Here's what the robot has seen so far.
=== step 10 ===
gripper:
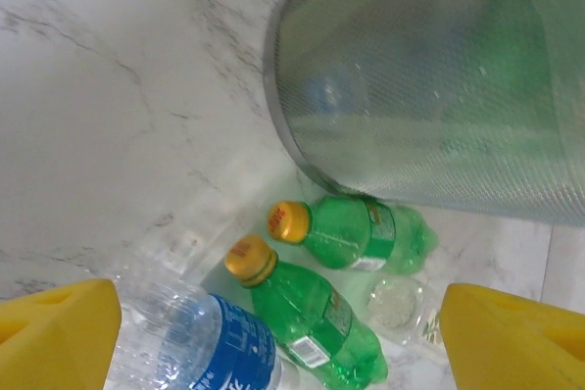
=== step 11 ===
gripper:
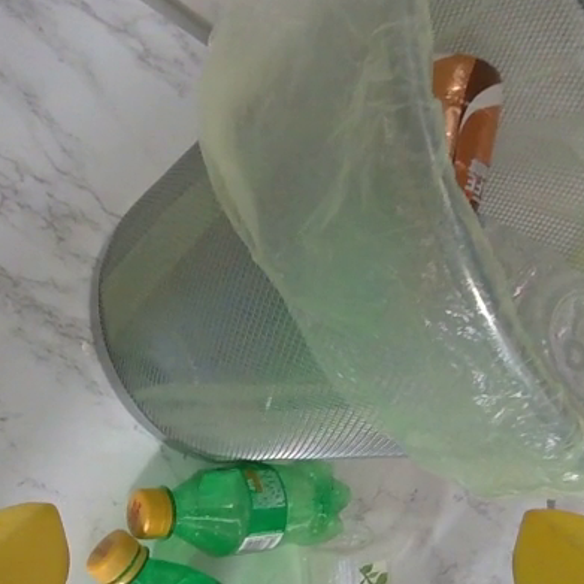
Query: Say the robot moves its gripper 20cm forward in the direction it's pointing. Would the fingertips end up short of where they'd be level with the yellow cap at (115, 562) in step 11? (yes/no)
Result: no
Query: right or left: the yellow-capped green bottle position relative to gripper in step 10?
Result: right
